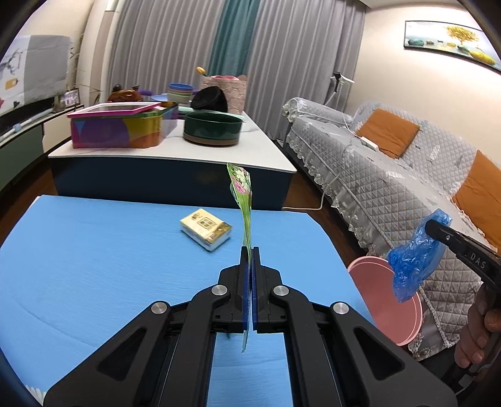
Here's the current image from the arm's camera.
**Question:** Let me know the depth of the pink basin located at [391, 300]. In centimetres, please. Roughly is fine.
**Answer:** I'd estimate 37 centimetres.

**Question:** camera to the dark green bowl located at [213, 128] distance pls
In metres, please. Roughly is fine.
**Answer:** About 0.38 metres from the camera.

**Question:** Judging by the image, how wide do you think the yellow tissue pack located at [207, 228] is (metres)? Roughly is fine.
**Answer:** 0.08 metres

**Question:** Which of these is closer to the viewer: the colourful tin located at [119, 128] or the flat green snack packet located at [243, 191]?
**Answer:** The flat green snack packet, by the look of it.

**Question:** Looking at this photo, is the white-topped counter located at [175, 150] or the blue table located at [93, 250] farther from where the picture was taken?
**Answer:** The white-topped counter lies farther out.

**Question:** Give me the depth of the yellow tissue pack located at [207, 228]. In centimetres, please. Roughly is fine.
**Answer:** The yellow tissue pack located at [207, 228] sits about 30 centimetres away.

